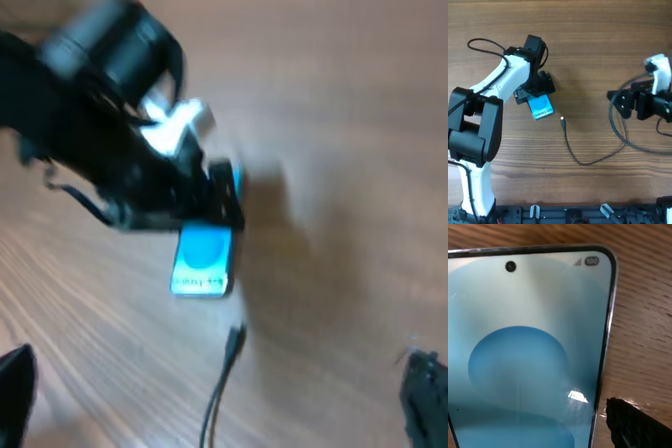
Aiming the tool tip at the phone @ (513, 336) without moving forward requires 6 mm left and 41 mm up.
